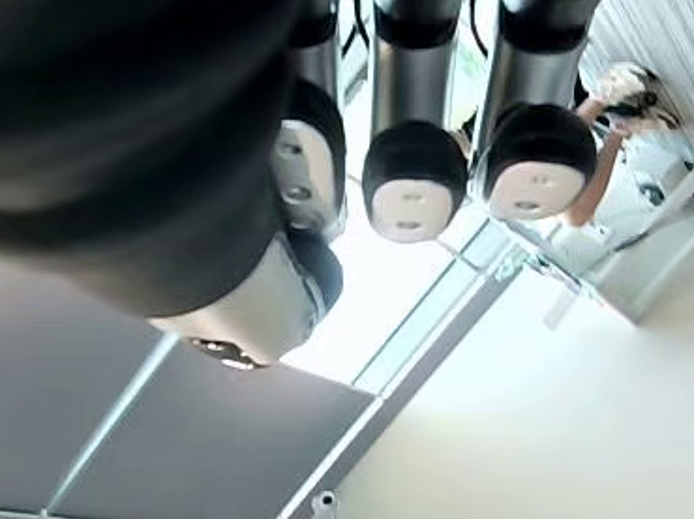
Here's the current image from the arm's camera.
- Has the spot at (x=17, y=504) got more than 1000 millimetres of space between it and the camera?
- yes
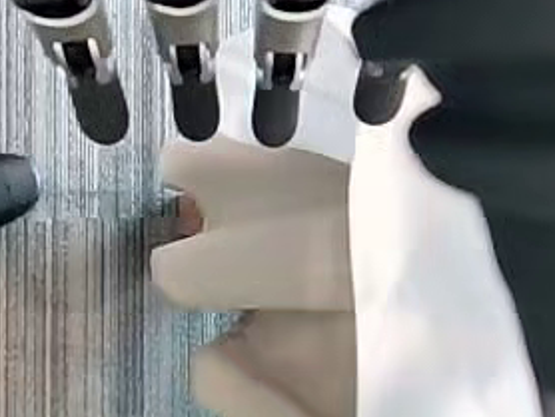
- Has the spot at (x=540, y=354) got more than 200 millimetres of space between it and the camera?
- no
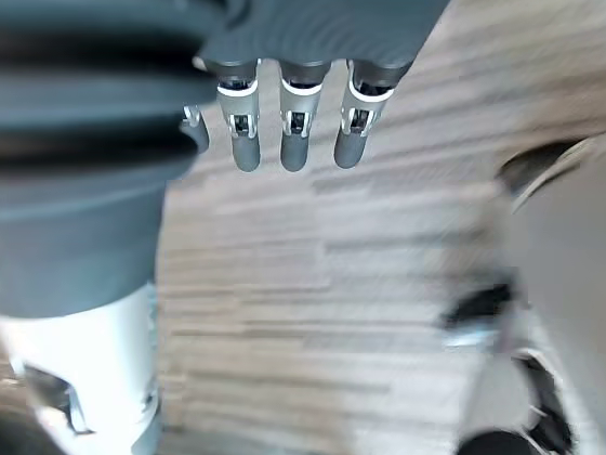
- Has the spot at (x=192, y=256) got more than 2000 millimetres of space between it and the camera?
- no
